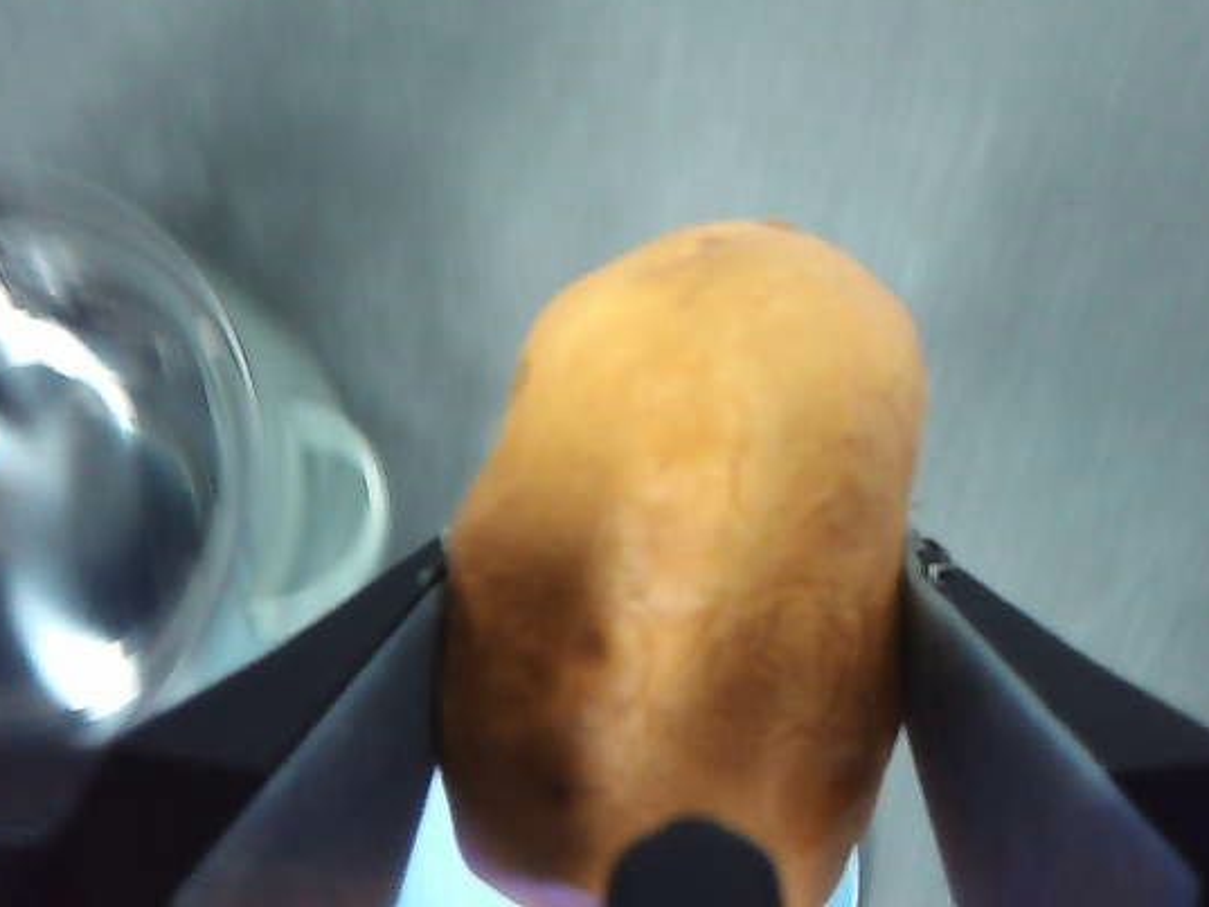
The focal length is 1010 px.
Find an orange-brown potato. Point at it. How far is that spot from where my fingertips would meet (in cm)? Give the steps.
Where the fingertips would meet: pixel (676, 559), depth ≈ 13.4 cm
Orange-brown potato: pixel (683, 548), depth ≈ 9.4 cm
Forward = object depth - fingertip depth = 9.4 - 13.4 = -4.0 cm
Right of the fingertips ≈ 0.1 cm
Down from the fingertips ≈ -0.9 cm
Straight-line distance = √(forward² + right² + down²) = √((-4.0)² + 0.1² + (-0.9)²) = 4.1 cm
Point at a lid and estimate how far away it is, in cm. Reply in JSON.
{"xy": [75, 480], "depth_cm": 37.2}
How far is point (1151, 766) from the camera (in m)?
0.078
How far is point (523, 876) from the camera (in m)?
0.101
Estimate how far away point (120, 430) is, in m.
0.378
